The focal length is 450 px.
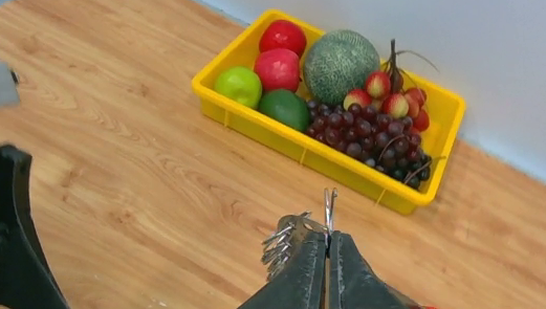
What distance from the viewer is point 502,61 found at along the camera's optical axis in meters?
0.658

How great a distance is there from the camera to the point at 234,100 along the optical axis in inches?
25.76

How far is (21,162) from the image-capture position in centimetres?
30.3

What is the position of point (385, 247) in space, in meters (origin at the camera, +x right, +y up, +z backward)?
(0.152, -0.126, -0.589)

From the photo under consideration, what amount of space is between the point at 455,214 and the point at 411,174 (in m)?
0.106

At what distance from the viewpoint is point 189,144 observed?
2.157ft

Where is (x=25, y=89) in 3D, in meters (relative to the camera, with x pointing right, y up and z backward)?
(-0.343, 0.089, -0.679)

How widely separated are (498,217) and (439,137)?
0.153 meters

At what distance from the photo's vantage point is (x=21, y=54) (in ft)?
2.371

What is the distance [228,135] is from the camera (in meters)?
0.678

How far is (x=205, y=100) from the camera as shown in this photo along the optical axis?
0.665m

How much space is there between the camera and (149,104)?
2.283ft

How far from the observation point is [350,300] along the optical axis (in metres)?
0.085

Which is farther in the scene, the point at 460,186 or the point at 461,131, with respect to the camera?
the point at 461,131

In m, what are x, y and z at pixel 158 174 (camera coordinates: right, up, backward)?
(-0.149, -0.027, -0.617)

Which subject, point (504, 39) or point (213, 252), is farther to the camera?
point (504, 39)

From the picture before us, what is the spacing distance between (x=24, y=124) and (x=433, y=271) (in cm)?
58.1

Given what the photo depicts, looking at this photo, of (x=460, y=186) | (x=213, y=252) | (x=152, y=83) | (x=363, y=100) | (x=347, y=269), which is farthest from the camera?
(x=152, y=83)

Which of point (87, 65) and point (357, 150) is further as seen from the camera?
point (87, 65)

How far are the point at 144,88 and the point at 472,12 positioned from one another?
0.501 metres

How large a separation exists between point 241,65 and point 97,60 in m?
0.219

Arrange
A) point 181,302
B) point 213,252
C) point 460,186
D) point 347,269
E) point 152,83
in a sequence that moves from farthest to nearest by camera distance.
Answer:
point 152,83 → point 460,186 → point 213,252 → point 181,302 → point 347,269

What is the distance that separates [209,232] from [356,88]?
0.293m
